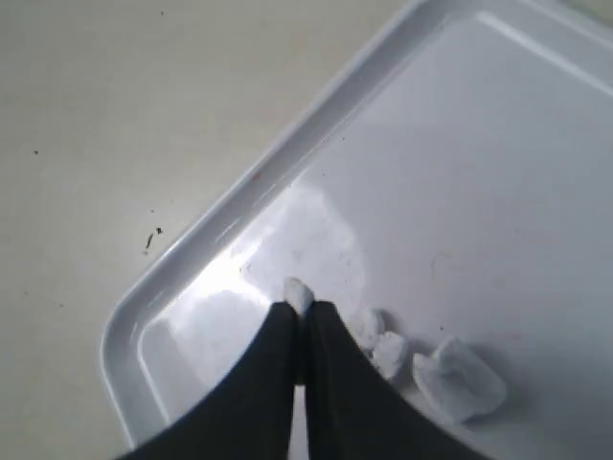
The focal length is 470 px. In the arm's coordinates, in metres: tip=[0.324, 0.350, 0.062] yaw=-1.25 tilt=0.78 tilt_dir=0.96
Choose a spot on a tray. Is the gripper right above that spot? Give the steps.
Tray: pixel (437, 194)
Where the gripper would land: (383, 334)
Error right in the image: about 0.019 m
Error up in the image: about 0.053 m
Image right, in the arm's axes = (cos(yaw), sin(yaw)) = (cos(-1.25), sin(-1.25)) = (0.315, -0.949)
Image up, in the arm's axes = (-sin(yaw), cos(yaw)) = (0.949, 0.315)
Move = error right * image right + error up * image up = 0.019 * (0.315, -0.949) + 0.053 * (0.949, 0.315) = (0.056, -0.001) m
New position = tip + move = (0.324, 0.350) + (0.056, -0.001) = (0.380, 0.349) m
Length of the move = sqrt(0.056^2 + (-0.001)^2) = 0.056 m
Lined up (within 0.02 m)? 0.056 >= 0.02, so no
